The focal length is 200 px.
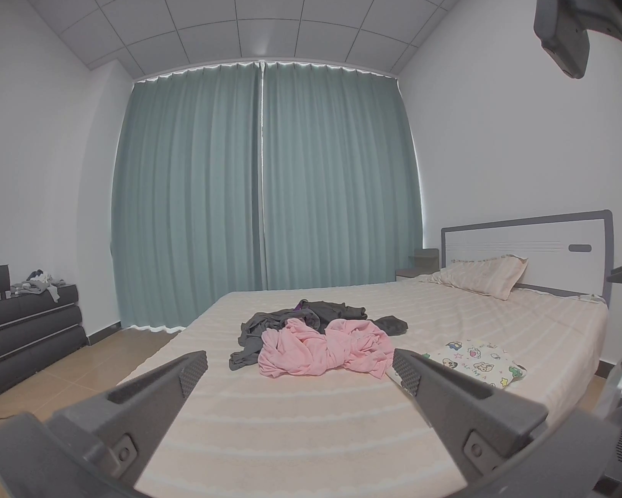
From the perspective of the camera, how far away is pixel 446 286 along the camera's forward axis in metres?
1.242

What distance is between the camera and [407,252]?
2058mm

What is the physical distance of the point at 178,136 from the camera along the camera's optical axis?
1579 millimetres

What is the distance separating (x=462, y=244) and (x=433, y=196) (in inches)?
24.10

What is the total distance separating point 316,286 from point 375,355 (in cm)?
138.8

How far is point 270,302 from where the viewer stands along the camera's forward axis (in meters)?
1.173

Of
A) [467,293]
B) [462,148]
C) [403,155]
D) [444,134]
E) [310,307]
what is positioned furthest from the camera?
[403,155]

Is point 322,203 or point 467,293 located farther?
point 322,203

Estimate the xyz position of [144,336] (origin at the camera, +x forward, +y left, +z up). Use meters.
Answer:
(1.366, 1.524, -0.794)

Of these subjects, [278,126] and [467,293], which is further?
[278,126]

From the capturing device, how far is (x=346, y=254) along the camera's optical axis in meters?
1.894

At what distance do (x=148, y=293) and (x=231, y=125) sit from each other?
182.2 centimetres

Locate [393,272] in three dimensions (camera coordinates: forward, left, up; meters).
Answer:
(2.028, -0.884, -0.247)

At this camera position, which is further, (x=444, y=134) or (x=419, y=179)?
(x=419, y=179)

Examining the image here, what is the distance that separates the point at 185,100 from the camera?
1577 mm

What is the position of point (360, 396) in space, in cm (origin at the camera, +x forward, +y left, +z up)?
(35.5, -10.9, -31.3)

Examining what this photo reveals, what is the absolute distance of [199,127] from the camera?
1.618 m

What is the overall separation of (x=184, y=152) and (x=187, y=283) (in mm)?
1266

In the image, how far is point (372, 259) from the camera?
1953mm

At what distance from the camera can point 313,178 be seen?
1833 mm

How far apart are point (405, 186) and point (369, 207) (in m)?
0.540

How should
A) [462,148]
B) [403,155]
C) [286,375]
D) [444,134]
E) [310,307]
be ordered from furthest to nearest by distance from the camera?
[403,155], [444,134], [462,148], [310,307], [286,375]

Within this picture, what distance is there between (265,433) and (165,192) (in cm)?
203.8
